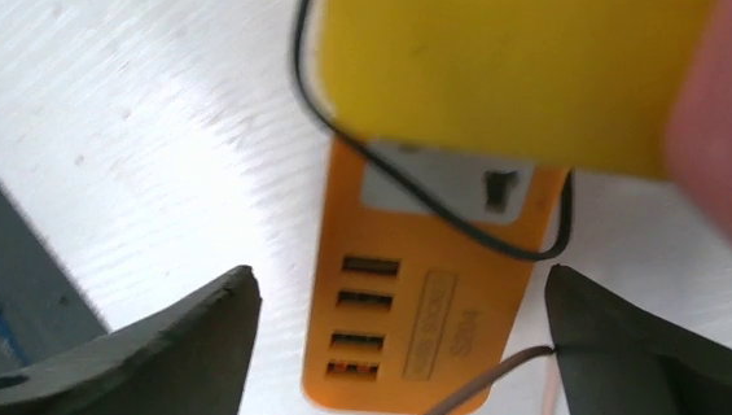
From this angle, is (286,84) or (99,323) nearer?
(286,84)

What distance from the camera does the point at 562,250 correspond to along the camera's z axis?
0.474ft

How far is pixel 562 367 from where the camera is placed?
0.435 feet

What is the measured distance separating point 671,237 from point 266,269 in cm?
11.9

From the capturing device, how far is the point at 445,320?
0.135 metres

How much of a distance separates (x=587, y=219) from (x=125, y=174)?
0.139 m

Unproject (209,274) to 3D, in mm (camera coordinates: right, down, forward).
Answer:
(-52, 22, 188)

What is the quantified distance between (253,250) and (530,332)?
0.089 m

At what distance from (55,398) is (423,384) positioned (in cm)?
9.5

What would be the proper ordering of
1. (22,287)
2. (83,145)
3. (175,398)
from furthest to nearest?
1. (22,287)
2. (83,145)
3. (175,398)

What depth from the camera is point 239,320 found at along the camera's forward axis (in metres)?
0.134

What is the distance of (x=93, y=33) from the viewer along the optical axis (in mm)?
160

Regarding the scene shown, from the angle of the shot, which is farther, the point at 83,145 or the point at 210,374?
the point at 83,145

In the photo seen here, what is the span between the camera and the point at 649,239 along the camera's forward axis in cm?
13.9

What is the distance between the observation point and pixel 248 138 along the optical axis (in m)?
0.159

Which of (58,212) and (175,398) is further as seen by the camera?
(58,212)

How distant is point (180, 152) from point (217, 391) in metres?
0.077

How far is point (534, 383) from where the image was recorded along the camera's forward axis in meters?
0.169

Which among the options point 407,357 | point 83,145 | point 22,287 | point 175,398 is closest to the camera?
point 175,398

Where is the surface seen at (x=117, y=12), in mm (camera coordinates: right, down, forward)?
(-66, -52, 153)

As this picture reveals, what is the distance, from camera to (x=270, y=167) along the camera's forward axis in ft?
0.532

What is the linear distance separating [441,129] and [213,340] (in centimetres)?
6.9

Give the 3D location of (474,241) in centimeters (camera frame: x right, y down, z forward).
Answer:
(2.5, 0.8, 12.4)
